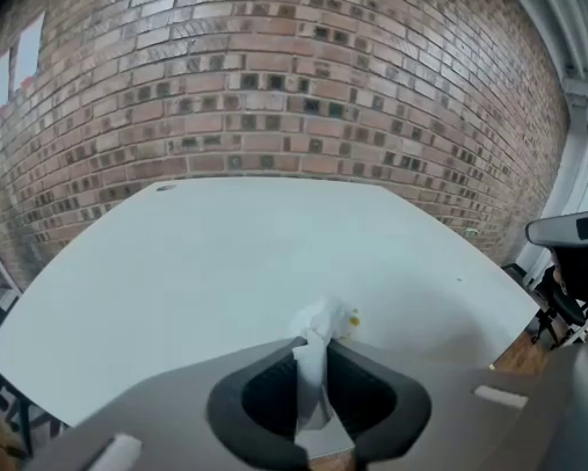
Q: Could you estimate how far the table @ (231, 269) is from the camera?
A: 181 millimetres
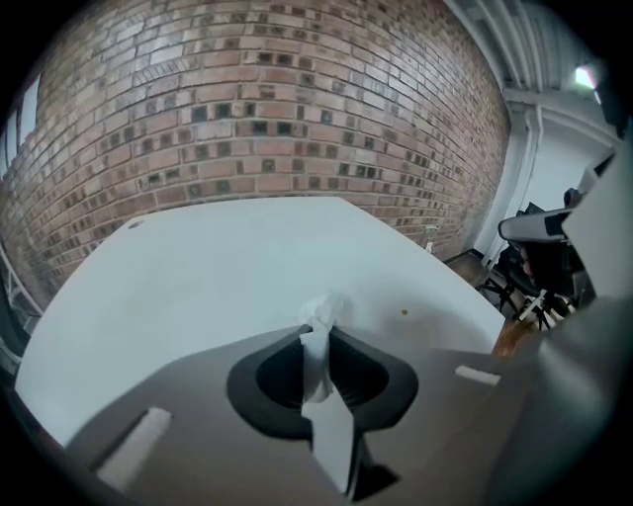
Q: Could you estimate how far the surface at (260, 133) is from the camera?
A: 374 millimetres
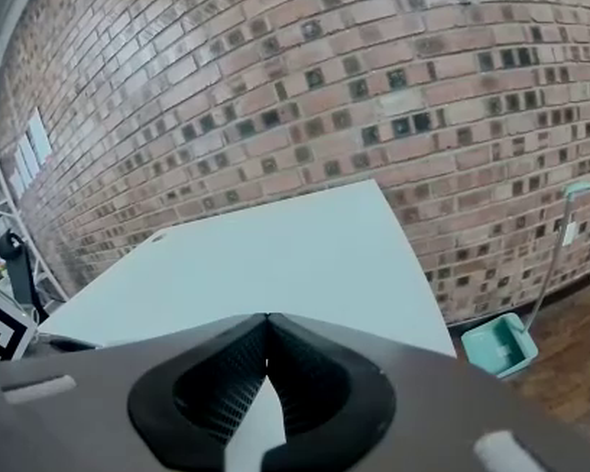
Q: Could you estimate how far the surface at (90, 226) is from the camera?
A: 903 millimetres
